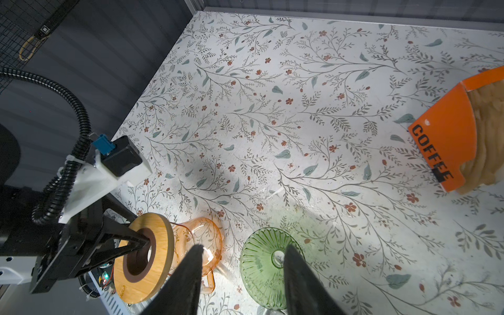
required lateral move for the orange box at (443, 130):
right
the orange box z-depth:
25 cm
